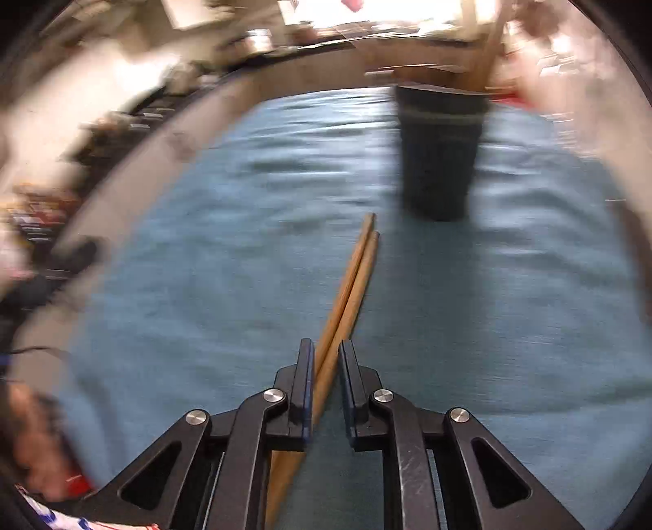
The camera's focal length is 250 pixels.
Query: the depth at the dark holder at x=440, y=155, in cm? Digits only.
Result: 12
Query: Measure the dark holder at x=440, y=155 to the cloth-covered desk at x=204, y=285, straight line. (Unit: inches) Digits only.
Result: 8
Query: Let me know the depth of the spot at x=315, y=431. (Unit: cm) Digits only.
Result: 12
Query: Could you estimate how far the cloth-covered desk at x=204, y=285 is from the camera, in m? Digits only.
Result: 0.19
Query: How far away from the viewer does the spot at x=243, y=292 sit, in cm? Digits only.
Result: 18
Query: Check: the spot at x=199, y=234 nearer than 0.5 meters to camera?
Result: yes
